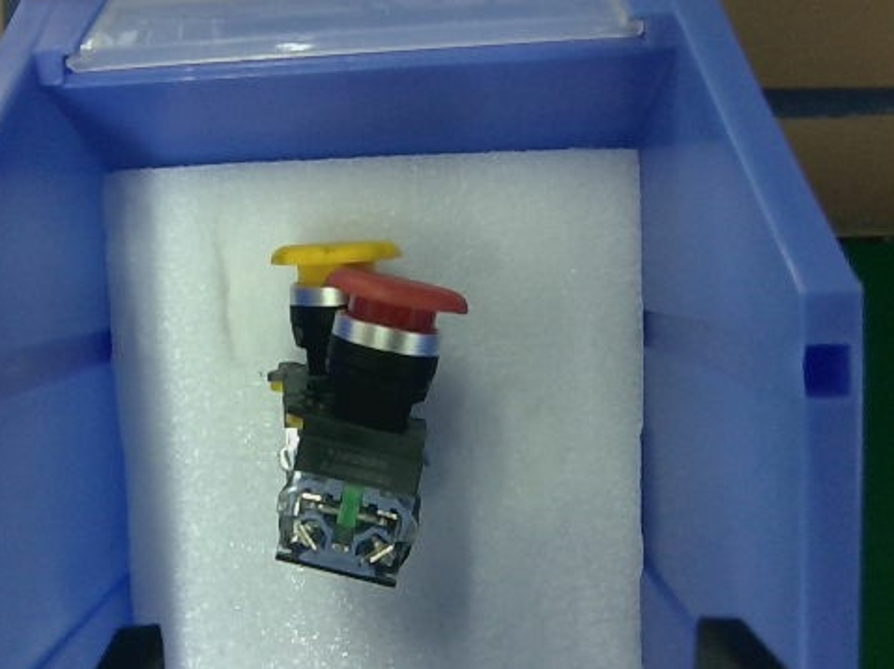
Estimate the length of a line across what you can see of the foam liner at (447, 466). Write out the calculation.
Actual span ~ 16.6 cm
Opposite edges: (128, 472), (639, 463)
Span in the image = sqrt((639 - 128)**2 + (472 - 463)**2) = 511 px
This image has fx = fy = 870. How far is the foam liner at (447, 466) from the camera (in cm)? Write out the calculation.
Depth = focal length * actual span / span in the image = 870 * 16.6 / 511 = 28.3 cm
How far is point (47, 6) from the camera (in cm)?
25.9
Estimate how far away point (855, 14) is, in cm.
28.9
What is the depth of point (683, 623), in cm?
24.1
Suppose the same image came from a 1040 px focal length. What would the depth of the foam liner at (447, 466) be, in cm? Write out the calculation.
Depth = focal length * actual span / span in the image = 1040 * 16.6 / 511 = 33.8 cm
